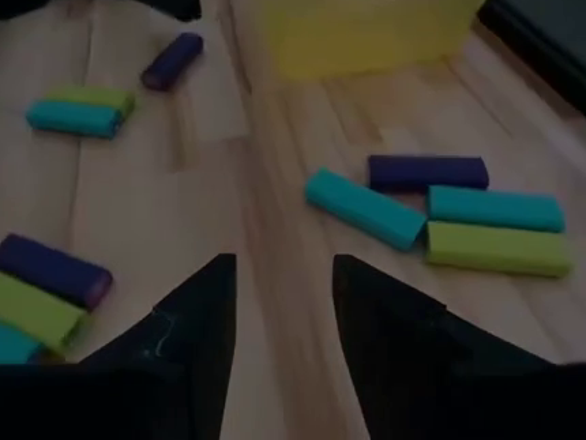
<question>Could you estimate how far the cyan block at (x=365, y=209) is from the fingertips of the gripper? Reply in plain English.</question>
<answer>Straight-line range from the fingertips to the cyan block at (x=365, y=209): 0.178 m.</answer>
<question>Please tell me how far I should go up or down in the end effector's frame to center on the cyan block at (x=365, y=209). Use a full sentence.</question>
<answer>The up/down move of the end effector in its own frame that lines it up with the cyan block at (x=365, y=209) is 0.047 m down.</answer>
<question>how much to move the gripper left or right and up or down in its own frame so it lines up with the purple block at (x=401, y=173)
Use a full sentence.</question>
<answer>Aligning the claw with the purple block at (x=401, y=173) in the gripper's frame takes 0.093 m right and 0.032 m down.</answer>
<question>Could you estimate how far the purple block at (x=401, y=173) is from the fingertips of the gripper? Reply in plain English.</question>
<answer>Straight-line range from the fingertips to the purple block at (x=401, y=173): 0.208 m.</answer>
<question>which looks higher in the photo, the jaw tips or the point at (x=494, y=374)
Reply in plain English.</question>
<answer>In the photo, the jaw tips appear higher than the point at (x=494, y=374).</answer>
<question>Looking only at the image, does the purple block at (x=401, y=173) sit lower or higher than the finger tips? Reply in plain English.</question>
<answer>The purple block at (x=401, y=173) is higher in the image.</answer>
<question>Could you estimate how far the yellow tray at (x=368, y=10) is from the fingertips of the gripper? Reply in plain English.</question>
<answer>Straight-line range from the fingertips to the yellow tray: 0.299 m.</answer>
